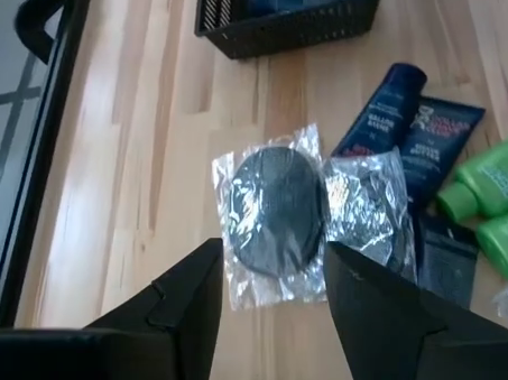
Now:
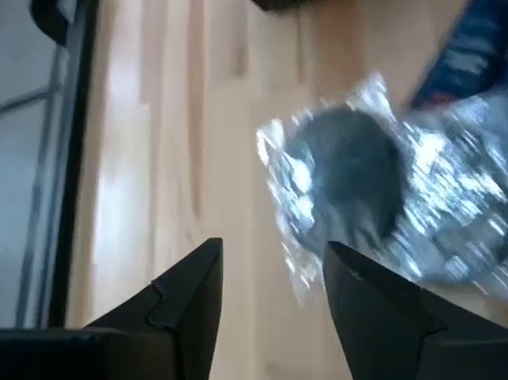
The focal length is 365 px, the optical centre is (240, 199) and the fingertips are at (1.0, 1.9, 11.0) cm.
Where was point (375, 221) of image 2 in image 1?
[299, 245]
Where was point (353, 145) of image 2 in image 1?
[288, 179]
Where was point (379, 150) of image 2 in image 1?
[308, 185]
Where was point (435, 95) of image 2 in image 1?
[354, 146]
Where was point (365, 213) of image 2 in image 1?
[291, 237]
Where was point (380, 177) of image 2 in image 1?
[307, 208]
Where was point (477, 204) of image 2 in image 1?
[374, 236]
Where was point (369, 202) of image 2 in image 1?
[296, 228]
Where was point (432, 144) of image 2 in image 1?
[348, 185]
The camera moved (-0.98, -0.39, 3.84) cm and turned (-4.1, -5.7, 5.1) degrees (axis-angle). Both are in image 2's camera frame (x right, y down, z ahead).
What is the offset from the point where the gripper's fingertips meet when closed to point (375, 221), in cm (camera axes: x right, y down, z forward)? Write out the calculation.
Match in image 1: (299, 245)
Lens distortion: small
With the camera's turn undone = (299, 245) rotated by (4.1, 5.7, -5.1) degrees = (339, 212)
Parallax in x = 339 - 375 = -36 px
Pixels from centre = 339 - 240 = 99 px
Depth = (focal length × move right - pixels from centre × move ahead) / parallax = (365 × (-0.98) - 99 × 3.84) / (-36) = (-357.7 - 380.16) / (-36) = -737.86 / (-36) = 20.5 cm
Right of the camera = (x - centre x) × depth / focal length = (375 - 240) × 20.5 / 365 = 7.6 cm
Down from the camera = (y - centre y) × depth / focal length = (221 - 199) × 20.5 / 365 = 1.2 cm
Offset = (right, down, depth) - fingertips = (7.6, 1.2, 20.5) - (1.0, 1.9, 11.0) = (6.6, -0.7, 9.5) cm
Between the fingers? no
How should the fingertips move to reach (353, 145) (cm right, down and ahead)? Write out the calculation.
Match in image 1: (288, 179)
Lens distortion: small
With the camera's turn undone = (288, 179) rotated by (4.1, 5.7, -5.1) degrees = (323, 146)
Parallax in x = 323 - 353 = -30 px
Pixels from centre = 323 - 240 = 83 px
Depth = (focal length × move right - pixels from centre × move ahead) / parallax = (365 × (-0.98) - 83 × 3.84) / (-30) = (-357.7 - 318.72) / (-30) = -676.42 / (-30) = 22.5 cm
Right of the camera = (x - centre x) × depth / focal length = (353 - 240) × 22.5 / 365 = 7.0 cm
Down from the camera = (y - centre y) × depth / focal length = (145 - 199) × 22.5 / 365 = -3.3 cm
Offset = (right, down, depth) - fingertips = (7.0, -3.3, 22.5) - (1.0, 1.9, 11.0) = (6.0, -5.2, 11.5) cm
Between the fingers? no
